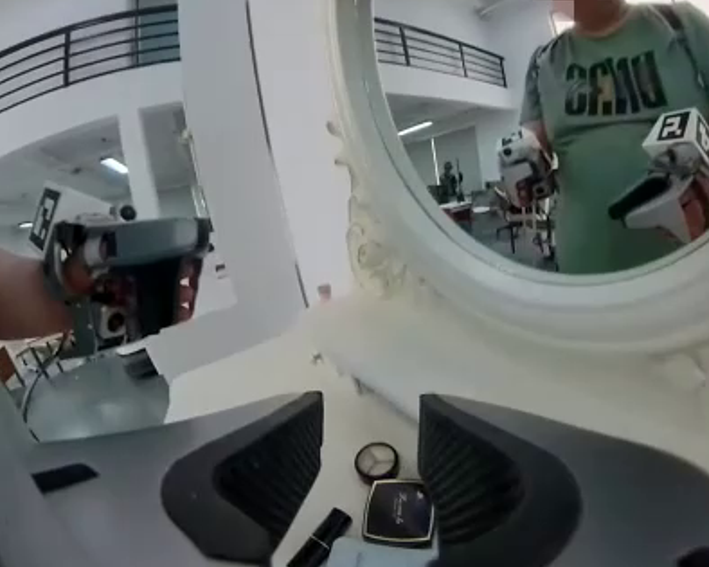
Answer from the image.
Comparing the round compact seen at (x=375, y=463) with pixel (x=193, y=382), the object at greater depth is pixel (x=193, y=382).
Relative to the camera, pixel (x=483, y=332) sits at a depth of 29.2 cm.
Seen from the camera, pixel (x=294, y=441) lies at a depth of 8.5 cm.
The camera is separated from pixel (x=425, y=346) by 33.8 cm.
